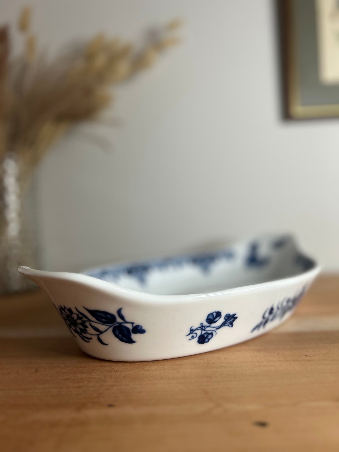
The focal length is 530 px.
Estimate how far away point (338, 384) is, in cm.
35.7
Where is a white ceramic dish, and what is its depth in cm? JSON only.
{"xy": [181, 298], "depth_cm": 37.3}
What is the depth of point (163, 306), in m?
0.370
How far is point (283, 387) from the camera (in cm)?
35.5
